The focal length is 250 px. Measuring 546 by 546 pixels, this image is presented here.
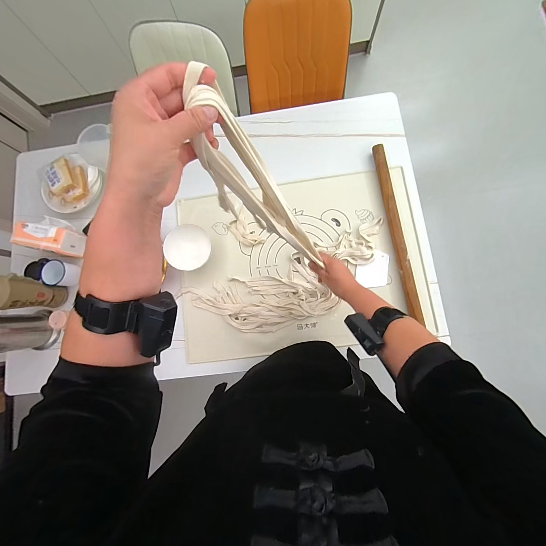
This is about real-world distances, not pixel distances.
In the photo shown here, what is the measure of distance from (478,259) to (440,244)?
0.249 metres

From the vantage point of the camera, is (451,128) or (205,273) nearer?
(205,273)

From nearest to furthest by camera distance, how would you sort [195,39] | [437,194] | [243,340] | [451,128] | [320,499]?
[320,499]
[243,340]
[195,39]
[451,128]
[437,194]

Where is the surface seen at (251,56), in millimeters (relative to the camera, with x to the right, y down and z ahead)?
(-76, -766, 872)

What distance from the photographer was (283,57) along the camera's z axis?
0.892m

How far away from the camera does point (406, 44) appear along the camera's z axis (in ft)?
4.845

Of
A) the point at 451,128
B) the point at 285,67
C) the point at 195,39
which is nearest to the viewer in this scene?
the point at 195,39

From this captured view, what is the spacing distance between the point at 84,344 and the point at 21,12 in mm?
1844

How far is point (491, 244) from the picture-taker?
5.306 feet

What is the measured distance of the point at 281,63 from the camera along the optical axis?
2.972 feet

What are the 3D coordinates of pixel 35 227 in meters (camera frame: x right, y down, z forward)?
(-0.648, -0.125, 0.672)

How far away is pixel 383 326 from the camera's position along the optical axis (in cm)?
41.0

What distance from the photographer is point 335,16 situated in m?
0.796

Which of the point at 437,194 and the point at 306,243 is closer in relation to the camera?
the point at 306,243

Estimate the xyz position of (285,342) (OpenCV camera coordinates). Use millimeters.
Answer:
(35, 195, 690)

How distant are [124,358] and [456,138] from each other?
2.066 meters

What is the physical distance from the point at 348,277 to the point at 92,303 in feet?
1.429

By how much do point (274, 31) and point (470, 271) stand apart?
1.853m

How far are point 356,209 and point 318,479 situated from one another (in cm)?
66.9

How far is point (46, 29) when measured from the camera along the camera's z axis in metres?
1.216

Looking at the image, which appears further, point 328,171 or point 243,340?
point 328,171

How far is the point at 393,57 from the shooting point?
1514 millimetres

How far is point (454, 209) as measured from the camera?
167.8 cm
